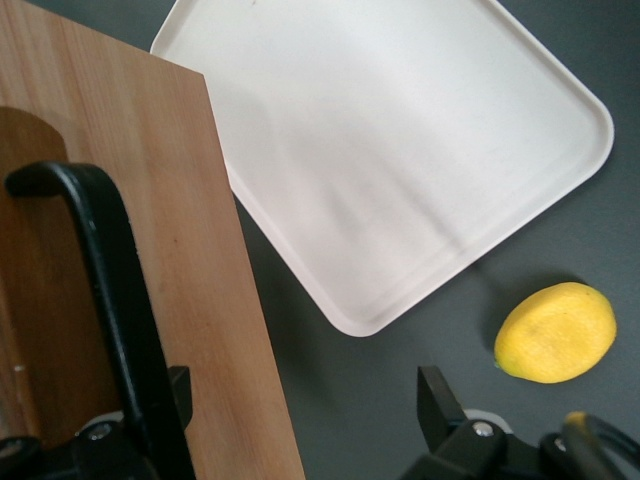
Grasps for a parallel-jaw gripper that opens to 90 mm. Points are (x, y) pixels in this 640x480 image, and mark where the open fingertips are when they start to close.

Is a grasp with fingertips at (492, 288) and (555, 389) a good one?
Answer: Yes

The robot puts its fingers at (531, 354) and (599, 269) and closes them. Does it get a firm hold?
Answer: No

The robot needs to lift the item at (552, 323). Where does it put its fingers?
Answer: [[484, 328], [622, 324]]

